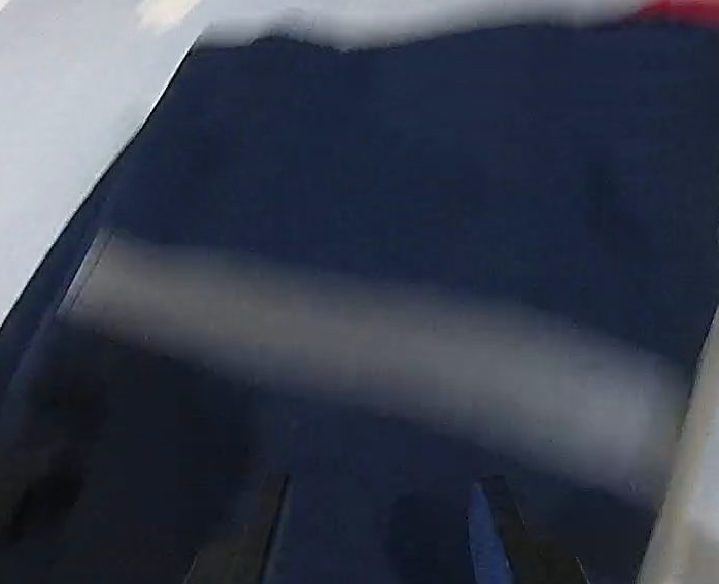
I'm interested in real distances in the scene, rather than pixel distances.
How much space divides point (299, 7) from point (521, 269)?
27.4cm

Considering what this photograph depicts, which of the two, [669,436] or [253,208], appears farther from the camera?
[253,208]

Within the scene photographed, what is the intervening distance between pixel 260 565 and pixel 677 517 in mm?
137

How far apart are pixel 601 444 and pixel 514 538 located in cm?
7.1

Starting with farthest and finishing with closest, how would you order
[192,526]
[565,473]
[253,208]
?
1. [253,208]
2. [192,526]
3. [565,473]

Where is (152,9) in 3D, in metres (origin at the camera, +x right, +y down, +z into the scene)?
(-0.156, -0.215, 0.429)

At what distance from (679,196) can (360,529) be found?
0.130 m

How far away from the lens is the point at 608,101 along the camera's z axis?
0.593ft

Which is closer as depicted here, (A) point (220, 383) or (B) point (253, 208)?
(A) point (220, 383)

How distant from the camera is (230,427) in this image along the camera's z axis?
0.561 ft

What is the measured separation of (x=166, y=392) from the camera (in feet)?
0.605

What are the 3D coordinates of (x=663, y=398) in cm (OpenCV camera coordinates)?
(7.8, 2.7, 14.8)

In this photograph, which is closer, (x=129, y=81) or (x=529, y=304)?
(x=529, y=304)

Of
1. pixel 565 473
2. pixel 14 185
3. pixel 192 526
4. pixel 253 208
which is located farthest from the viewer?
pixel 14 185

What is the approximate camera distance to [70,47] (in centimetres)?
44.0

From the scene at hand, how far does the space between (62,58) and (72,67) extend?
29 millimetres

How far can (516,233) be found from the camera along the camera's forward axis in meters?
0.172

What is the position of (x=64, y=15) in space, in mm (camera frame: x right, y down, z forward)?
(-265, -251, 488)

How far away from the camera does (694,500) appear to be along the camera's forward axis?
0.162 metres

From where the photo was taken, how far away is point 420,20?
1.064 feet

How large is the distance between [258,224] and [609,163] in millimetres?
122

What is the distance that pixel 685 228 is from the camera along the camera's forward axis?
0.549 feet

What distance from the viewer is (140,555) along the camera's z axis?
16.1 cm
